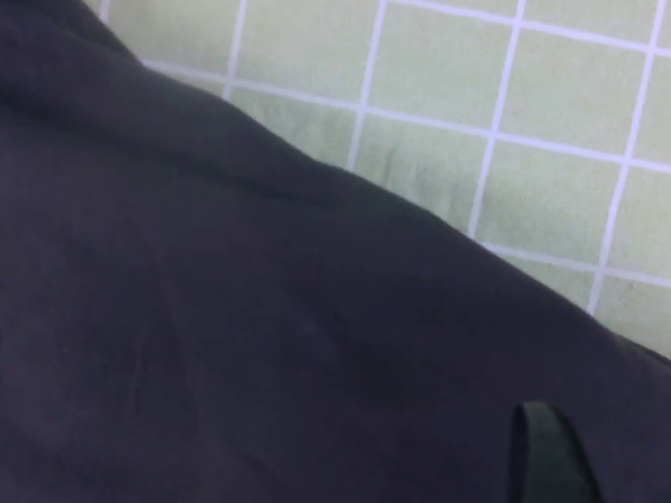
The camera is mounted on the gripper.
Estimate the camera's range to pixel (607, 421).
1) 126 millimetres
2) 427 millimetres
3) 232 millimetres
3

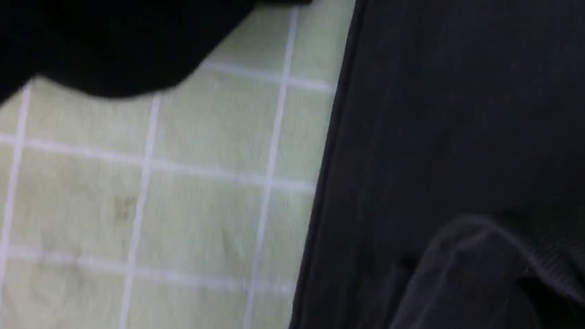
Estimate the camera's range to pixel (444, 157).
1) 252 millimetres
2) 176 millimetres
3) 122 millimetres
1

